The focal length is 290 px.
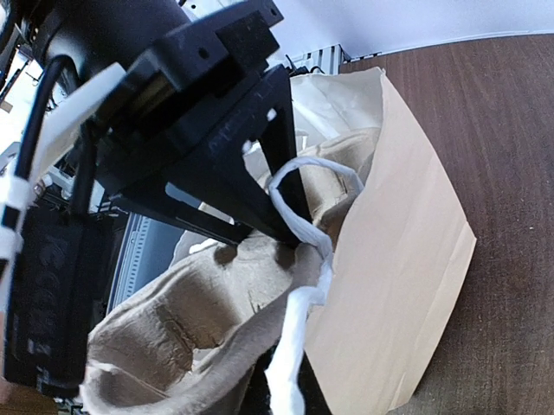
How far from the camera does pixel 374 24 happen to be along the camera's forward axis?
499mm

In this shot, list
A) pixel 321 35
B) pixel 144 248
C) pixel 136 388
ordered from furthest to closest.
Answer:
pixel 144 248 → pixel 321 35 → pixel 136 388

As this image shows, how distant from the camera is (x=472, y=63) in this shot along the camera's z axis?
0.392 m

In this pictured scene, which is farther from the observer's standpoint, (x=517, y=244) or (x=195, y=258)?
(x=517, y=244)

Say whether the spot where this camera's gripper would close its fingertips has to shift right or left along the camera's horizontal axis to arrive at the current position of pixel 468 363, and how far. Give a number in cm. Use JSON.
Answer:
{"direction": "right", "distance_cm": 21.6}

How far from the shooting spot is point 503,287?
0.271 m

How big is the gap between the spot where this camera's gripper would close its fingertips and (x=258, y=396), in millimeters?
30

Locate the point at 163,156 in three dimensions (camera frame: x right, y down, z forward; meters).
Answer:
(-0.034, -0.014, 0.080)

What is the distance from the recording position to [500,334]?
0.252m

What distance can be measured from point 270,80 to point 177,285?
0.109 meters

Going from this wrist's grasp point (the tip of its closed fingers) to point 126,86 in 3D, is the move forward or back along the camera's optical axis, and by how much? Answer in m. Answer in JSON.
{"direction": "back", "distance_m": 0.027}

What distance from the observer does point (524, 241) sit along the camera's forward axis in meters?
0.273

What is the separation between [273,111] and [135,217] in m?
0.727

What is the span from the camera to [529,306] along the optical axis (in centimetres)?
24.3

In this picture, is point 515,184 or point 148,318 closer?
point 148,318

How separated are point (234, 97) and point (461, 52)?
0.527 m

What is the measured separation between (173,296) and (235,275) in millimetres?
34

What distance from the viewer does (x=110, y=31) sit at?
0.231ft

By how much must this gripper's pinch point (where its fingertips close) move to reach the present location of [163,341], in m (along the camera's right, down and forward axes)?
(-0.060, 0.012, 0.034)

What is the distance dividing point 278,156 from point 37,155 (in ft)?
0.308

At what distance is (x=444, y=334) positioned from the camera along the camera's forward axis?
288 mm

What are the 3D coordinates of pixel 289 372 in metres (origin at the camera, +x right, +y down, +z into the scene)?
(0.002, 0.046, 0.073)

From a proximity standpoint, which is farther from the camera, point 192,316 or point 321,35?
point 321,35

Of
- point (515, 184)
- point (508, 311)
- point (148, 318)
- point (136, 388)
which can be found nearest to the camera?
point (136, 388)

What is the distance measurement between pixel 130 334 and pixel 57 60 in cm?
12.2

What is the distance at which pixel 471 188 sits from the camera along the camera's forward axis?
33.5 centimetres

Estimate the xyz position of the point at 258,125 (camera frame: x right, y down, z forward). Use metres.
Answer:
(-0.008, -0.028, 0.100)
